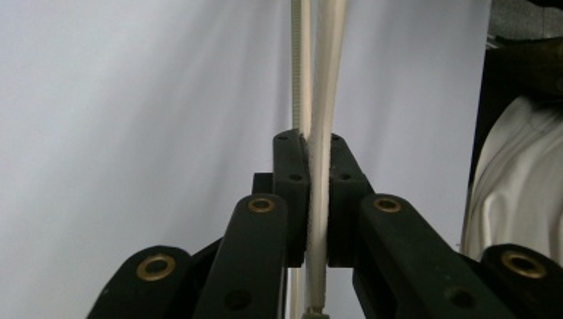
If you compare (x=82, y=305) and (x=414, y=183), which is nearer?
(x=82, y=305)

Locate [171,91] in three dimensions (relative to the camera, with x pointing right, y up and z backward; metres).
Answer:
(-0.061, 0.038, -0.175)

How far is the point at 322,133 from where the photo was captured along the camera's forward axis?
0.081 m

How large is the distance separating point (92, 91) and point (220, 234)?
0.102 m

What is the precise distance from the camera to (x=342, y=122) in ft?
0.622

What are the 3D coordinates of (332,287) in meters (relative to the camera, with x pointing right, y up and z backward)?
(0.026, -0.064, -0.158)

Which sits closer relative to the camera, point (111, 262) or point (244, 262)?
point (244, 262)

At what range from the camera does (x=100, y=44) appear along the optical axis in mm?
176

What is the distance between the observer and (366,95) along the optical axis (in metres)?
0.200

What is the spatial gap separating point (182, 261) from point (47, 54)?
0.168 meters

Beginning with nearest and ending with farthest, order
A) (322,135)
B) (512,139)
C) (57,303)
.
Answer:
(322,135) → (57,303) → (512,139)

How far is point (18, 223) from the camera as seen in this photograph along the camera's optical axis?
0.463 ft

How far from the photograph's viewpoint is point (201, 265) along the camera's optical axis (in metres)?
0.067

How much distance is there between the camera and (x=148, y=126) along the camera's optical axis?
16.6 cm

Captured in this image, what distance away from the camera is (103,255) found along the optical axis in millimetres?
143

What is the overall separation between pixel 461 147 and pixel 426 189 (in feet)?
0.139

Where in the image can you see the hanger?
(319, 164)

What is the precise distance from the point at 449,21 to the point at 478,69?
44 millimetres
